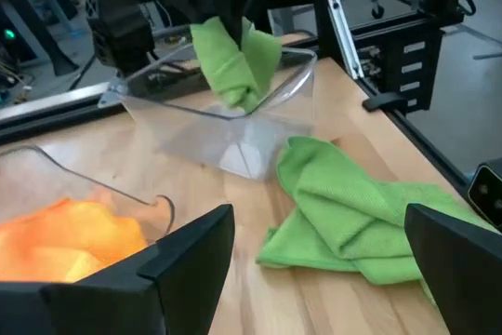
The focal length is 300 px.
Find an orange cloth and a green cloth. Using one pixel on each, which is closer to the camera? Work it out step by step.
Orange cloth: at (57, 245), depth: about 23.6 cm
Green cloth: at (238, 70), depth: about 30.3 cm
Comparison: 23.6 < 30.3
Answer: orange cloth
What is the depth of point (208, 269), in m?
0.08
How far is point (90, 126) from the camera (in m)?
0.55
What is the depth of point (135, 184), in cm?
39.8
